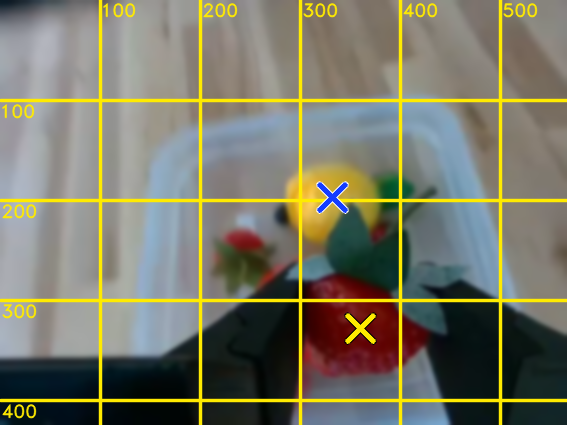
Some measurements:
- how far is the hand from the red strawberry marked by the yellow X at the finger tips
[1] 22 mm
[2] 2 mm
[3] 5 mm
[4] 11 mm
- [1]
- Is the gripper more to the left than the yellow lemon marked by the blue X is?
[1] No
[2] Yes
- [1]
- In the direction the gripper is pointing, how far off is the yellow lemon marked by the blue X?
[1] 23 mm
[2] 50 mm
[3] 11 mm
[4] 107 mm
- [4]
